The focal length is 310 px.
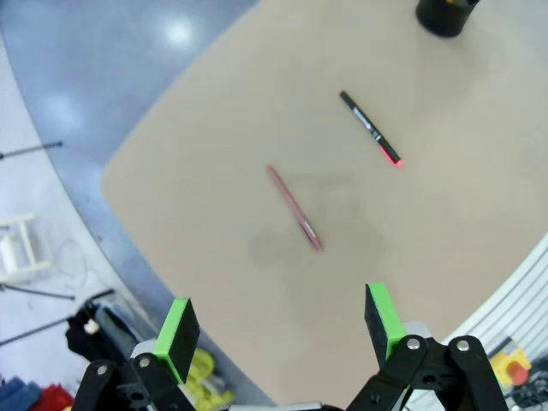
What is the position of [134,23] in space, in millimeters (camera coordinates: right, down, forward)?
(-897, -1183, 1566)

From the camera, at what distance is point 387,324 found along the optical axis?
11.2 cm

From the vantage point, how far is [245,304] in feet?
1.528

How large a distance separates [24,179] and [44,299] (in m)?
0.926

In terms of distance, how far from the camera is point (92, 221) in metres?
1.667

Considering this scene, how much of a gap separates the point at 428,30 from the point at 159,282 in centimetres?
161.3

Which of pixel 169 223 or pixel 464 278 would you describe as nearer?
pixel 464 278

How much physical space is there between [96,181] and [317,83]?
1.666 metres

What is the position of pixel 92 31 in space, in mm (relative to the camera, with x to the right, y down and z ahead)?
(-1284, -1261, 1648)

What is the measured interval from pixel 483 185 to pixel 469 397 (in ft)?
1.329

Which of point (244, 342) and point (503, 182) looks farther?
point (244, 342)

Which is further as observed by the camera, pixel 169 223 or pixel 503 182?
pixel 169 223

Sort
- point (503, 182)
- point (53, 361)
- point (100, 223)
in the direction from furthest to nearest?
point (53, 361)
point (100, 223)
point (503, 182)

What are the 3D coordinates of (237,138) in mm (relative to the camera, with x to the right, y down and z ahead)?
(-59, -110, 459)

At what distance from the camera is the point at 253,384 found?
152.9cm

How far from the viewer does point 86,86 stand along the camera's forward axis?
5.429 feet

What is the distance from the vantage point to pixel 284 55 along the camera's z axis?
0.439 metres

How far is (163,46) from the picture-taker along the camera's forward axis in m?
1.519

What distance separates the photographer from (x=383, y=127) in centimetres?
41.2

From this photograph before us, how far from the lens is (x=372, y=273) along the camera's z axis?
1.386 ft

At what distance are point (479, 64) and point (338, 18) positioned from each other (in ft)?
0.770

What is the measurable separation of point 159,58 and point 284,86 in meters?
1.443

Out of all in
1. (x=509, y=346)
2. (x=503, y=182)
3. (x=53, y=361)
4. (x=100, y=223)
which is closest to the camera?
(x=503, y=182)
